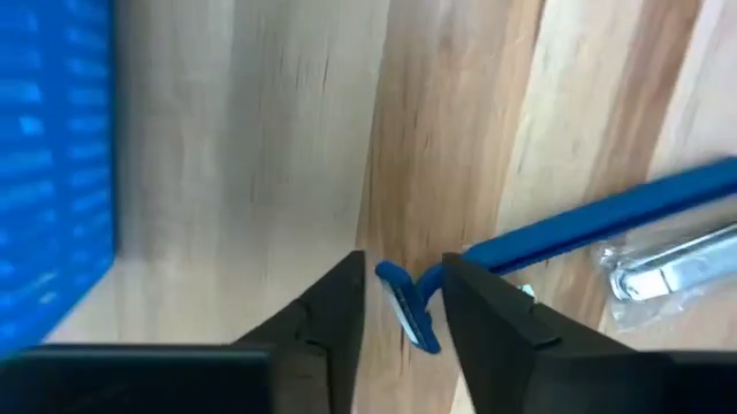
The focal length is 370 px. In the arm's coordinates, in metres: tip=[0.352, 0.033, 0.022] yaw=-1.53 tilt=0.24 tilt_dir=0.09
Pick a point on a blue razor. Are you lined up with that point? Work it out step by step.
Blue razor: at (663, 197)
Where the gripper would land: (402, 264)
Gap right in the picture ~ 0.079 m
Gap up in the picture ~ 0.022 m
Picture right, in the arm's axes = (cos(yaw), sin(yaw)) = (cos(-1.53), sin(-1.53)) = (0.041, -0.999)
Picture up, in the arm's axes = (-sin(yaw), cos(yaw)) = (0.999, 0.041)
Move = gap right * picture right + gap up * picture up = 0.079 * (0.041, -0.999) + 0.022 * (0.999, 0.041) = (0.025, -0.078) m
Target = tip + move = (0.352, 0.033) + (0.025, -0.078) = (0.377, -0.045) m
Length of the move = sqrt(0.025**2 + (-0.078)**2) = 0.082 m
Lined up (within 0.02 m)? 0.082 >= 0.02, so no
